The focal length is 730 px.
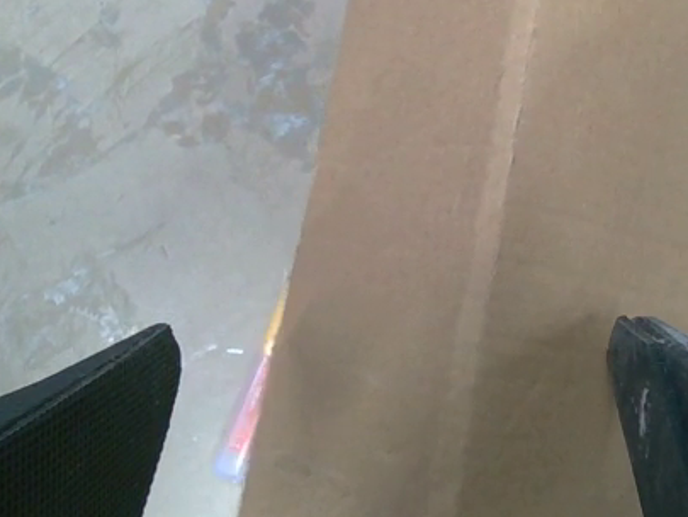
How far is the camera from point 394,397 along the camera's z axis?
0.161 meters

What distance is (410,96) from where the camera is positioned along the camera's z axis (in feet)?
0.590

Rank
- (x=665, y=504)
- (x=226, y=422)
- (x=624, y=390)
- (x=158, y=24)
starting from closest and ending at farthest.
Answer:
(x=665, y=504) < (x=624, y=390) < (x=226, y=422) < (x=158, y=24)

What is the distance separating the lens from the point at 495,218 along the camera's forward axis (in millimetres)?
145

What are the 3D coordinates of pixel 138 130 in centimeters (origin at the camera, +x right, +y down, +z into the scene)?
(-12.5, -8.0, 46.7)

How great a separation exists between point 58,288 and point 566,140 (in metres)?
0.387

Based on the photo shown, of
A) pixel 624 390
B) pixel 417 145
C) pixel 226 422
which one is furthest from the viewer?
pixel 226 422

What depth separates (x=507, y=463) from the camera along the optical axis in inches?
5.69

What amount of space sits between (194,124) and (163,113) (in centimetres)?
2.1

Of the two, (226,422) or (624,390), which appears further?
(226,422)

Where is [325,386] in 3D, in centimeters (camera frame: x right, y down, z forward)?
(-0.4, 3.2, 18.8)

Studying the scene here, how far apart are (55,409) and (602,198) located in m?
0.107

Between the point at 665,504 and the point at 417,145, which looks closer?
the point at 665,504

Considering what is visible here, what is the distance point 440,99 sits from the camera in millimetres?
167

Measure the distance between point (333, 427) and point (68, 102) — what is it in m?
0.367

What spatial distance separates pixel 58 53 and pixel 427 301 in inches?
15.85

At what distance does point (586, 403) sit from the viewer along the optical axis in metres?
0.147

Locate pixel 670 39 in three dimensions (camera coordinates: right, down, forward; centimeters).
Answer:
(7.2, -4.8, 15.0)

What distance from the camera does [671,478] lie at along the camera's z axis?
122 mm

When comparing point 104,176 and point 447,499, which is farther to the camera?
point 104,176

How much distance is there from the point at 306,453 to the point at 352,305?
39 millimetres

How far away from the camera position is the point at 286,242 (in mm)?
447

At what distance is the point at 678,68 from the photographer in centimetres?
15.0
